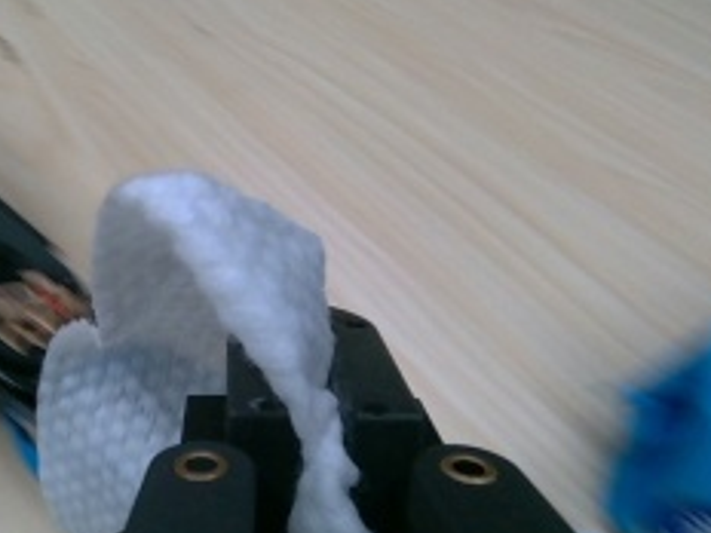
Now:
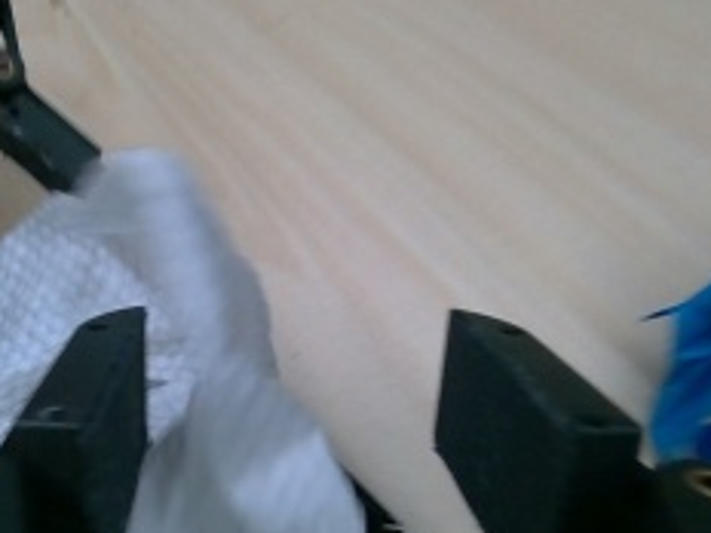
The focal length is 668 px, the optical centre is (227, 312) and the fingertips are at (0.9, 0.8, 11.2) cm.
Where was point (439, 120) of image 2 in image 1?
[391, 193]
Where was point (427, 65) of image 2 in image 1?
[379, 139]
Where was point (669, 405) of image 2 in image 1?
[628, 483]
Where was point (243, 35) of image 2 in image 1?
[200, 100]
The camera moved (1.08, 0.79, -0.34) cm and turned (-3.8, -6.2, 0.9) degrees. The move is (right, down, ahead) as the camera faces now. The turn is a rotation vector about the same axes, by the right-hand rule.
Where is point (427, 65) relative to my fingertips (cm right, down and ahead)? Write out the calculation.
Same point in image 1: (379, 139)
Lens distortion: small
Without the rotation = (379, 139) rotated by (3.8, 6.2, -0.9) degrees = (458, 81)
Parallax in x = 458 - 427 = 31 px
Pixels from centre = 458 - 227 = 231 px
Depth = (focal length * move right - pixels from centre * move ahead) / parallax = (668 * 1.08 - 231 * (-0.34)) / 31 = (721.44 - (-78.54)) / 31 = 799.98 / 31 = 25.8 cm
Right of the camera = (x - centre x) * depth / focal length = (427 - 227) * 25.8 / 668 = 7.7 cm
Down from the camera = (y - centre y) * depth / focal length = (65 - 312) * 25.8 / 668 = -9.5 cm
Offset = (right, down, depth) - fingertips = (7.7, -9.5, 25.8) - (0.9, 0.8, 11.2) = (6.8, -10.3, 14.6) cm
Is that point where the fingertips would close? no
